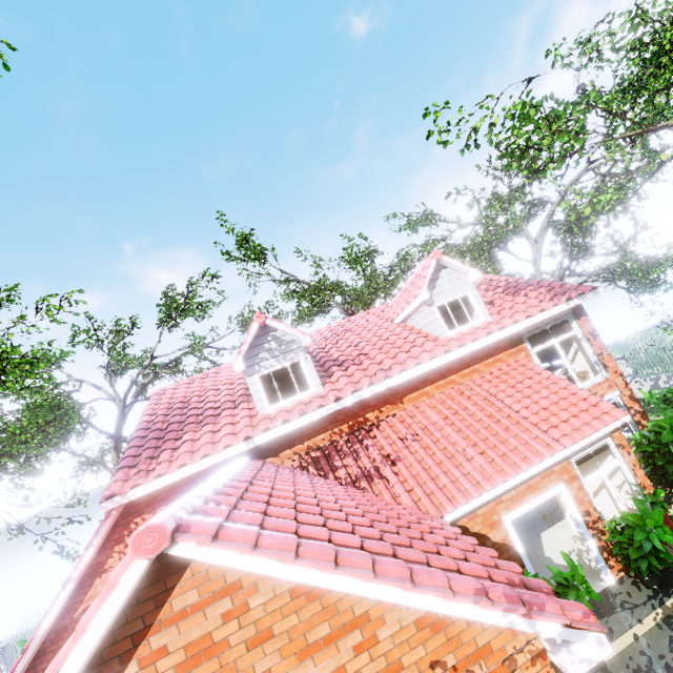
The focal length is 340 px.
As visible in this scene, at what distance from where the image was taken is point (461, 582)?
3.37 meters

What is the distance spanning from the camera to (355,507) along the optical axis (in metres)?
5.90

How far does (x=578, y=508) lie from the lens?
7754mm

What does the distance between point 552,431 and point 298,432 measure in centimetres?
643

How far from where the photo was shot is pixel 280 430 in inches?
343

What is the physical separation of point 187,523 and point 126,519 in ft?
22.8

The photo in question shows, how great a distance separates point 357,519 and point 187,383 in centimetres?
1062

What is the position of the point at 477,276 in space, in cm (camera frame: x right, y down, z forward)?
(461, -197, 1097)

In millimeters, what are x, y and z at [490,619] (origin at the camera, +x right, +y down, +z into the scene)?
(1441, 2652, 3148)

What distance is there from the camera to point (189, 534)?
3051 mm

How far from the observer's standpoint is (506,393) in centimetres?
962

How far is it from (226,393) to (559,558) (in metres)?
10.6

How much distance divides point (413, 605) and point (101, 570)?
8550 mm

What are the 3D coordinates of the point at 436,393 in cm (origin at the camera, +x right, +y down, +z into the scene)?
(304, 173, 1017)

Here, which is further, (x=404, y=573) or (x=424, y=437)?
(x=424, y=437)

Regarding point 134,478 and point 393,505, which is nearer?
point 393,505

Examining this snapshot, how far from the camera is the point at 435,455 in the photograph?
27.4ft

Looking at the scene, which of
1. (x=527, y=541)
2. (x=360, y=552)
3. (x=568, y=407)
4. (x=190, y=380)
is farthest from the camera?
(x=190, y=380)

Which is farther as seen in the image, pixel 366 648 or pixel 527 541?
pixel 527 541

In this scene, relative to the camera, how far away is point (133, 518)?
328 inches

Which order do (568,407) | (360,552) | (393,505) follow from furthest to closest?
(568,407)
(393,505)
(360,552)

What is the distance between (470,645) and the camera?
3338 mm

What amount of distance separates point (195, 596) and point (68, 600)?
301 inches
